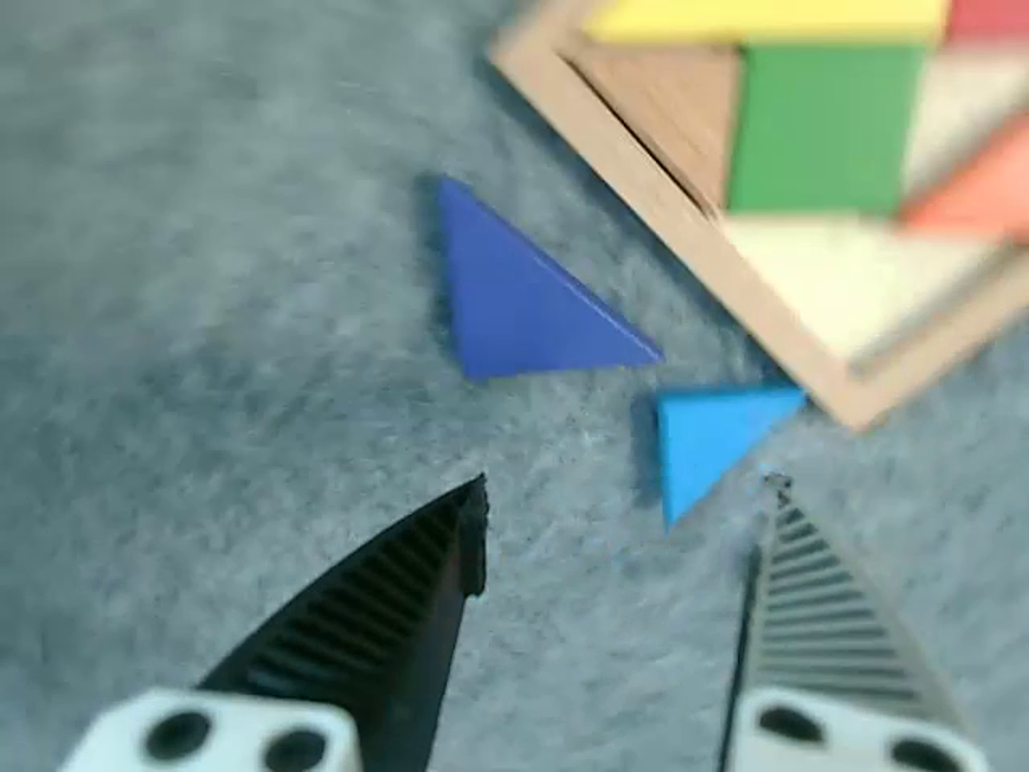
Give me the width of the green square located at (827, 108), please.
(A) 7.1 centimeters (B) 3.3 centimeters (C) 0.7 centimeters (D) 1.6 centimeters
(B)

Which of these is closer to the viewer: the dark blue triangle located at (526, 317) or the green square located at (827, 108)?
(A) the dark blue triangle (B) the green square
(B)

